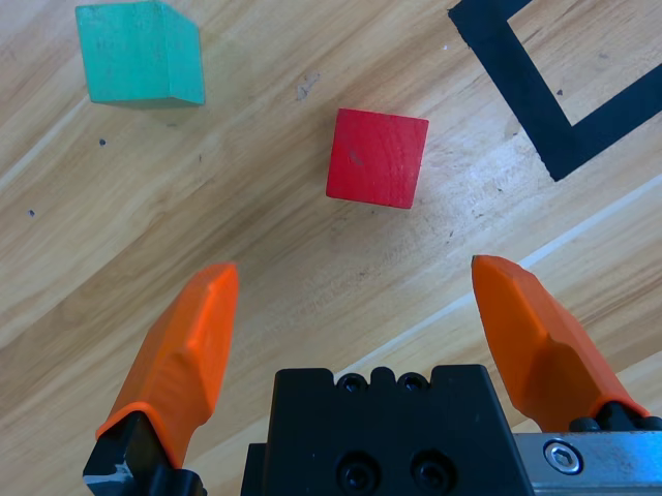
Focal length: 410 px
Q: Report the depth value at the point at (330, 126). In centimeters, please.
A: about 21.8 centimeters
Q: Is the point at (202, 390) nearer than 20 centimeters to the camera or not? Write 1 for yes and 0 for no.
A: 1
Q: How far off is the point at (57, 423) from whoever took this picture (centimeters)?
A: about 28.6 centimeters
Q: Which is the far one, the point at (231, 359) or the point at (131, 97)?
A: the point at (231, 359)
